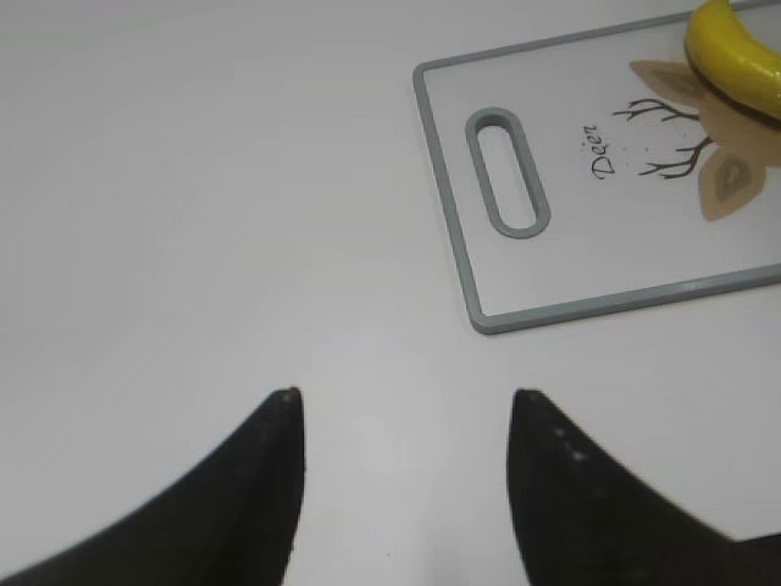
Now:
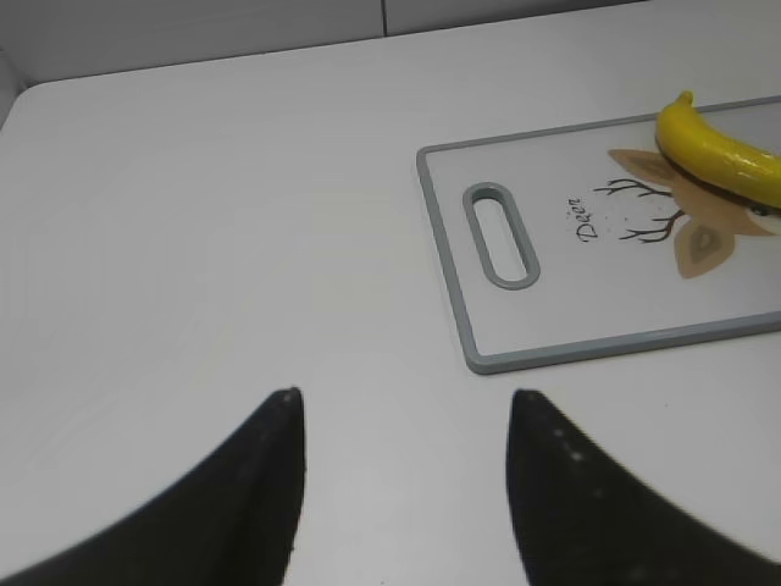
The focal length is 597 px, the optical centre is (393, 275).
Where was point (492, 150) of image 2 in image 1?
[498, 65]
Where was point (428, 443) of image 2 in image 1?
[432, 411]
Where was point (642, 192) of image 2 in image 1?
[666, 115]
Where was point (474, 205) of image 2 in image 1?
[478, 135]
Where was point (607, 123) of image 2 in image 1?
[630, 27]
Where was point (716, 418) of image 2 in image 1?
[732, 378]
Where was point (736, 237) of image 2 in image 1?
[767, 169]
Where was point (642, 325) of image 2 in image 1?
[659, 277]
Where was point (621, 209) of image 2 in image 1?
[642, 137]
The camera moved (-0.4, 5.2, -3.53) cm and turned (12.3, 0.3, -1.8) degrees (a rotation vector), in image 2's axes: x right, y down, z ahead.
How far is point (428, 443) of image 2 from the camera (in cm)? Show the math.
Match in image 1: (432, 411)
Lens distortion: small
Corrected for the turn = (432, 411) rotated by (-12.3, -0.3, 1.8) degrees = (425, 556)
Parallax in y = 556 - 443 = 113 px
Pixels from centre = 556 - 275 = 281 px
Depth = (focal length * move down - pixels from centre * move ahead) / parallax = (597 * 5.2 - 281 * (-3.53)) / 113 = (3104.4 - (-991.93)) / 113 = 4096.33 / 113 = 36.3 cm
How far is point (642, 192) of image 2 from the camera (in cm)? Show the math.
Match in image 1: (666, 115)
Lens distortion: small
Corrected for the turn = (666, 115) rotated by (-12.3, -0.3, 1.8) degrees = (656, 255)
Parallax in y = 255 - 192 = 63 px
Pixels from centre = 255 - 275 = -20 px
Depth = (focal length * move down - pixels from centre * move ahead) / parallax = (597 * 5.2 - (-20) * (-3.53)) / 63 = (3104.4 - 70.6) / 63 = 3033.8 / 63 = 48.2 cm
